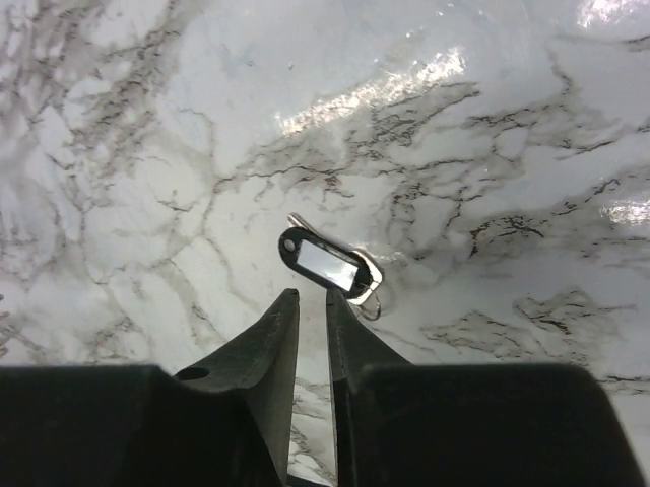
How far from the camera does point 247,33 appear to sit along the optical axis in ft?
0.550

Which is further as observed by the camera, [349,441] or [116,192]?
[116,192]

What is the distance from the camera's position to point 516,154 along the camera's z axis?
5.21 inches

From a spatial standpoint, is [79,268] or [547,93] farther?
[79,268]

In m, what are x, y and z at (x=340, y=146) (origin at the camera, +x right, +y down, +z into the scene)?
(0.005, -0.041, 0.164)

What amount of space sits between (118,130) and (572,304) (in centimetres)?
24.6

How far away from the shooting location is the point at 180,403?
0.042m

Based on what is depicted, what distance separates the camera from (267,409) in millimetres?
77

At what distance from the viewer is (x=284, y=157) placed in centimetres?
18.0

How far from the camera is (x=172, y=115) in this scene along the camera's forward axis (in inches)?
8.13

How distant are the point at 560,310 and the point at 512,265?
2.3cm

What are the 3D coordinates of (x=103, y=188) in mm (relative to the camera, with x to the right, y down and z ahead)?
(-148, -38, 262)

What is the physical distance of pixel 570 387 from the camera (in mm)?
33

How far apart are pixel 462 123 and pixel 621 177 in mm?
51

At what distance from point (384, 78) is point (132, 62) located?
143 mm

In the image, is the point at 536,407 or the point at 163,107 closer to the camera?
the point at 536,407

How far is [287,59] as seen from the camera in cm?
16.2
